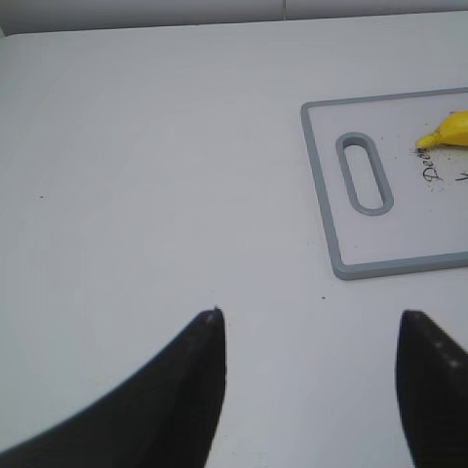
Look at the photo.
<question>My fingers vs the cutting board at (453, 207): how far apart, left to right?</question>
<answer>13.3 cm to the right.</answer>
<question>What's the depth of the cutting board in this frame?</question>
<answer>Approx. 43.4 cm.</answer>
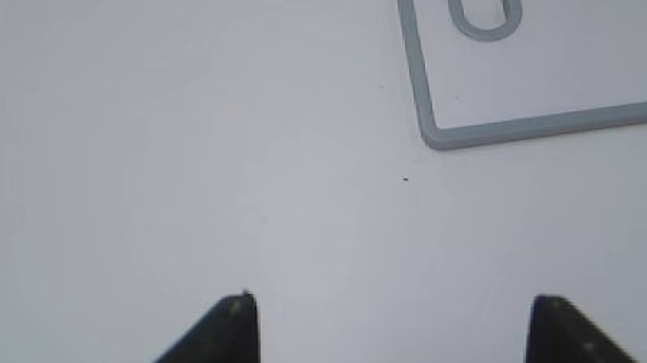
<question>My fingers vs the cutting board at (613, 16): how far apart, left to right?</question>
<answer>12.6 cm to the right.</answer>
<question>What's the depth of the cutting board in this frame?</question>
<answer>Approx. 39.5 cm.</answer>
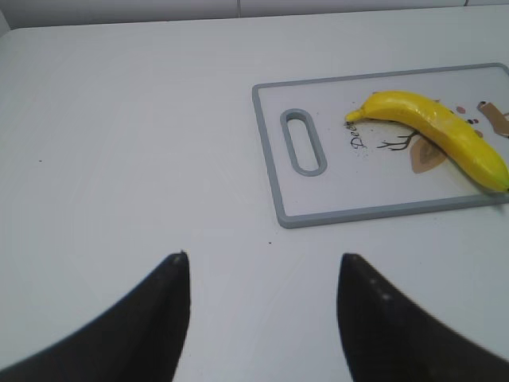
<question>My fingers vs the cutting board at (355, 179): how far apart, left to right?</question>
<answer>10.5 cm to the right.</answer>
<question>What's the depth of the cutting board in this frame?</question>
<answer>Approx. 42.9 cm.</answer>
